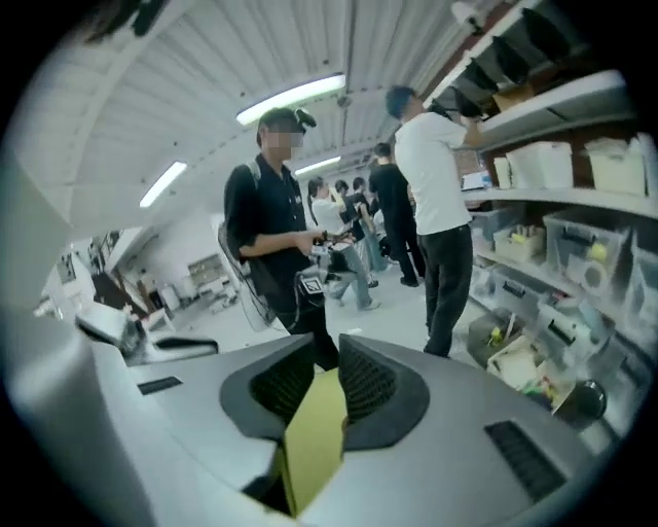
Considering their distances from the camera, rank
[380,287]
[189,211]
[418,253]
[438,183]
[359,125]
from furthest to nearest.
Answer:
[189,211] → [359,125] → [380,287] → [418,253] → [438,183]

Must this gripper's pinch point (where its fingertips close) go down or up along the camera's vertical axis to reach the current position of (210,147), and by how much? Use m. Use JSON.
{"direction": "up", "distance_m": 1.854}

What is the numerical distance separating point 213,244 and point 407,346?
4.680m

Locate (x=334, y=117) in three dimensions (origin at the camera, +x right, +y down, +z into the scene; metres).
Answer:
(0.103, -2.548, 2.198)

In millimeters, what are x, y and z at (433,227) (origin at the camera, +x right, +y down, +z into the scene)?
(531, -167, 697)

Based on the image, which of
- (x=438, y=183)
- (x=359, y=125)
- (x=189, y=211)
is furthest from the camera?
(x=189, y=211)

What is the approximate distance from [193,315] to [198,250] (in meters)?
1.763

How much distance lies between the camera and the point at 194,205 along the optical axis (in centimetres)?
334.4

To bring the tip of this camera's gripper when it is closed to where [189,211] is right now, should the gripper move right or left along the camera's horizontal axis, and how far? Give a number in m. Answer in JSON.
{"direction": "left", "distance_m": 3.846}

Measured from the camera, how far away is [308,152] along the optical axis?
337.2cm

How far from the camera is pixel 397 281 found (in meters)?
2.090

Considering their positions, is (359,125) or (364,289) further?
(359,125)

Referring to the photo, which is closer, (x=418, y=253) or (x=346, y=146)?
(x=418, y=253)

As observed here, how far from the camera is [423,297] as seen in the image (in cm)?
155.7

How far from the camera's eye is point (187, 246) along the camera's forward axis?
3.528 m

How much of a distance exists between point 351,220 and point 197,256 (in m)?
4.347

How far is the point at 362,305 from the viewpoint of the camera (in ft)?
5.661

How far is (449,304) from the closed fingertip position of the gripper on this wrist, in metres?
0.891

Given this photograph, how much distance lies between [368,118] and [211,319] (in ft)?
17.252

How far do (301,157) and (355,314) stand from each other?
3.878 meters

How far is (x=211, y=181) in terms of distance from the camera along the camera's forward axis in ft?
9.216

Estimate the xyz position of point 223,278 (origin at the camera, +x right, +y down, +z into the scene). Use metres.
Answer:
(-2.685, 0.448, 3.524)

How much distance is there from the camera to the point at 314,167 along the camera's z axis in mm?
3452

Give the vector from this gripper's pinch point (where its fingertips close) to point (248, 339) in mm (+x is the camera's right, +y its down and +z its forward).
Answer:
(-1072, 996, 1717)

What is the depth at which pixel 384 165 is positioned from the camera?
147.1cm

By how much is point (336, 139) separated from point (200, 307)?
5523 millimetres

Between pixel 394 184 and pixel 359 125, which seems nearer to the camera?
pixel 394 184
